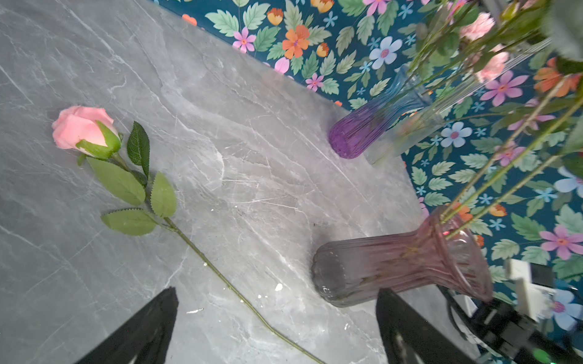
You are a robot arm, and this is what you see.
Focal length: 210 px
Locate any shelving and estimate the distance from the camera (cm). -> not in this picture
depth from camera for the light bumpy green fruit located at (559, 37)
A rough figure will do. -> not visible
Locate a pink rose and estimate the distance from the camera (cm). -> (82, 128), 21 centimetres
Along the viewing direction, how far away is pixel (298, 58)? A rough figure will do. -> 60 centimetres
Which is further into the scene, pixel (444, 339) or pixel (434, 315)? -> pixel (434, 315)
